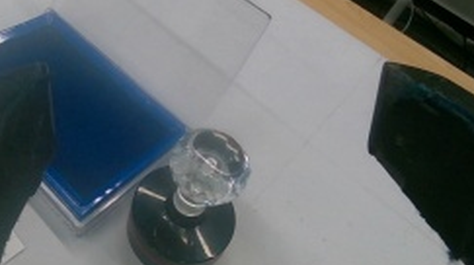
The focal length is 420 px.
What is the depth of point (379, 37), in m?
0.444
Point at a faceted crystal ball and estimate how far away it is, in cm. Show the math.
Location: (209, 158)
Opposite edges: (205, 128), (214, 206)
Span in pixels = sqrt((214 - 205)^2 + (206 - 128)^2) = 79 px
Physical span: about 3.2 cm
Depth = focal length * physical span / span in pixels = 420 * 3.2 / 79 = 17.0 cm
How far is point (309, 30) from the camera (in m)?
0.388
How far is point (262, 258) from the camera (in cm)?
22.5
